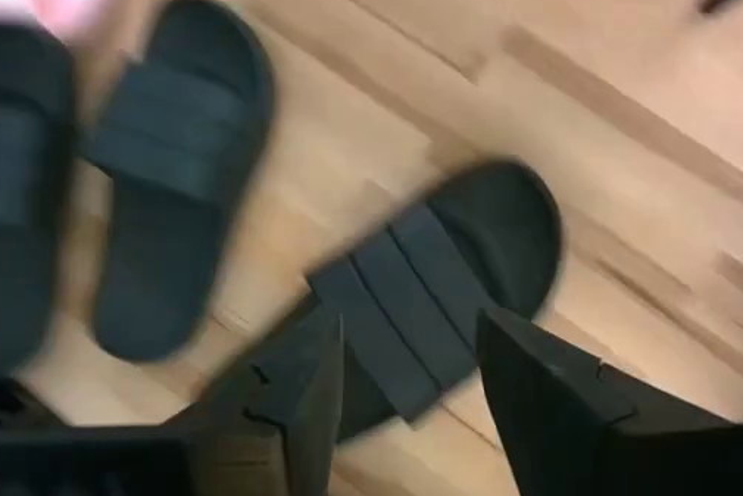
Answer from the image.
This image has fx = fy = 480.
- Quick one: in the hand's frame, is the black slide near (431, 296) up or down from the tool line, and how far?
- It's 6.6 centimetres down in the gripper's frame.
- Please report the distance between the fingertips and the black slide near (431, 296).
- 16.0 centimetres from the fingertips.
